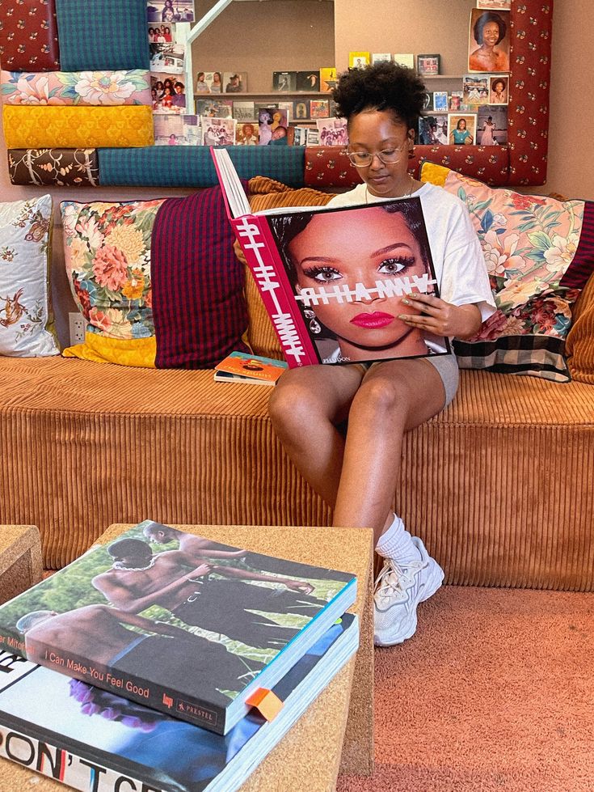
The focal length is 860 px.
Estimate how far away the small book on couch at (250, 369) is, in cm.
214.1
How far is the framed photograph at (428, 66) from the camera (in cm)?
236.9
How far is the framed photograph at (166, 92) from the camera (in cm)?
252.1
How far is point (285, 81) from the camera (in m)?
2.436
